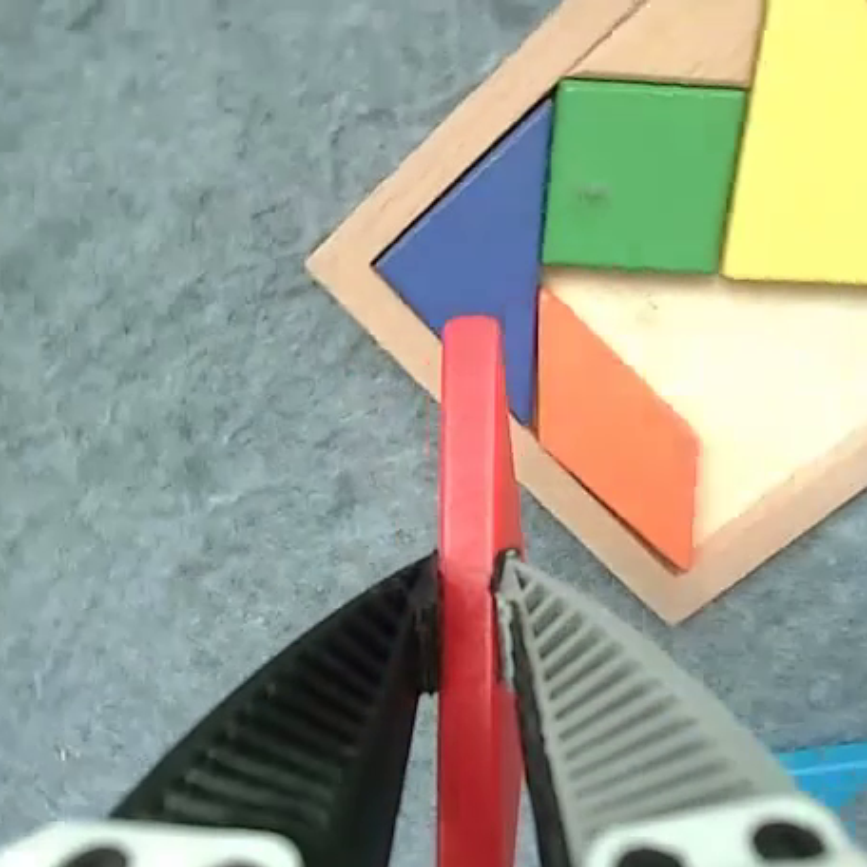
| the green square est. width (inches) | 1.4 |
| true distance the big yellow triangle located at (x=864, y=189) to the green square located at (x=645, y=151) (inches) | 1.7 |
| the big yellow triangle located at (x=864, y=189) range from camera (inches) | 6.5 |
